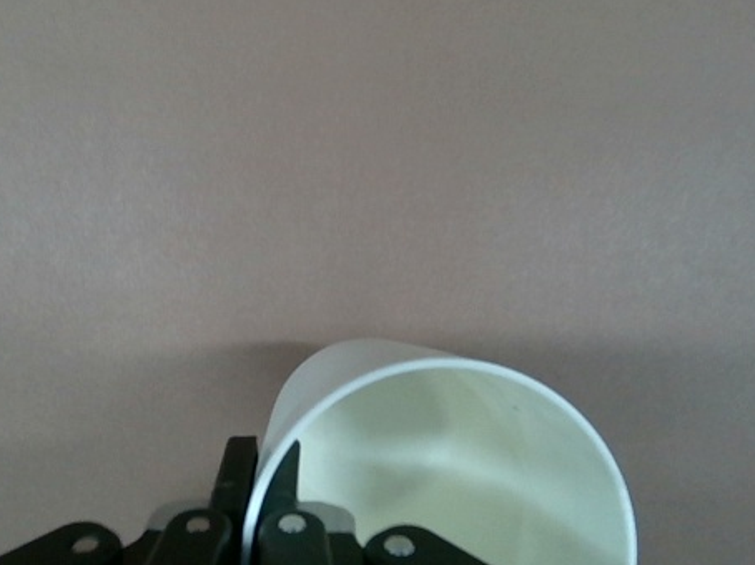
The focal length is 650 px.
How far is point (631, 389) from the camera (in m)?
0.23
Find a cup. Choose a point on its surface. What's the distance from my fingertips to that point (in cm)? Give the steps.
Where the fingertips would meet: pixel (260, 500), depth ≈ 16.4 cm
Cup: pixel (456, 447), depth ≈ 20.4 cm
Forward = object depth - fingertip depth = 20.4 - 16.4 = 4.0 cm
Right of the fingertips ≈ 5.9 cm
Down from the fingertips ≈ -0.2 cm
Total distance = √(forward² + right² + down²) = √(4.0² + 5.9² + (-0.2)²) = 7.1 cm
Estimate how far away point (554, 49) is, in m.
0.24
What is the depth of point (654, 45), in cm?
23.8
